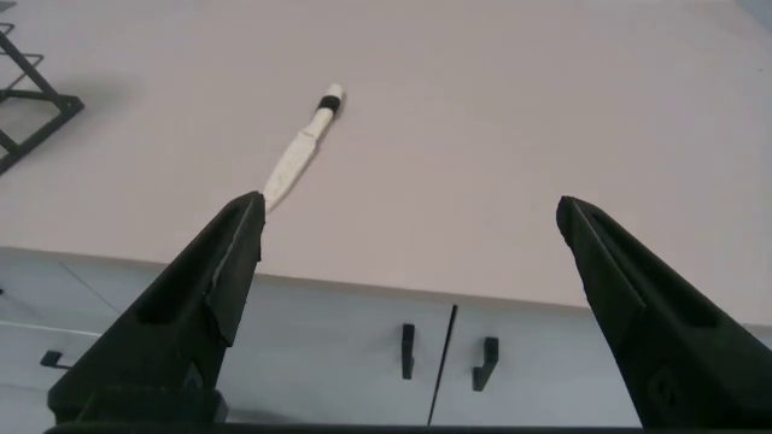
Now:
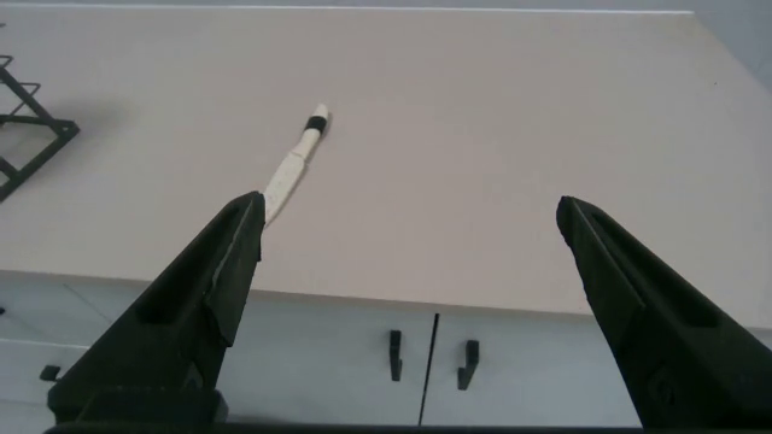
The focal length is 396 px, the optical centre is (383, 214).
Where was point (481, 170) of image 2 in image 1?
[506, 154]
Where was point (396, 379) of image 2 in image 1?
[407, 377]
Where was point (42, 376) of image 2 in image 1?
[43, 362]
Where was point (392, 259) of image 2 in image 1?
[409, 245]
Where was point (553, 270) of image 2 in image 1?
hidden
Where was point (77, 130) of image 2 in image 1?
[82, 106]
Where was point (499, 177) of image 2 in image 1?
[525, 162]
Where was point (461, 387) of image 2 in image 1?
[476, 388]
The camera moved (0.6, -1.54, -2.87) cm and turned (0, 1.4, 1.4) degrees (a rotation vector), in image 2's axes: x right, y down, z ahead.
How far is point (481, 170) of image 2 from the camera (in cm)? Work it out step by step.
Same point in image 1: (506, 154)
Lens distortion: small
With the camera's turn undone = (506, 154) rotated by (0, -1.4, -1.4) degrees = (494, 152)
Parallax in y = 152 − 170 = -18 px
Pixels from centre = 152 − 214 = -62 px
Depth = (focal length × move down − pixels from centre × move ahead) ÷ parallax = (396 × (-1.54) − (-62) × (-2.87)) ÷ (-18) = (-609.84 − 177.94) ÷ (-18) = -787.78 ÷ (-18) = 43.8 cm
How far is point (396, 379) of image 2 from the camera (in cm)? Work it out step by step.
Same point in image 1: (407, 377)
Lens distortion: small
With the camera's turn undone = (407, 377) rotated by (0, -1.4, -1.4) degrees = (401, 376)
Parallax in x = 401 − 396 = 5 px, too small to triangulate
Estimated depth ≈ 49.0 cm
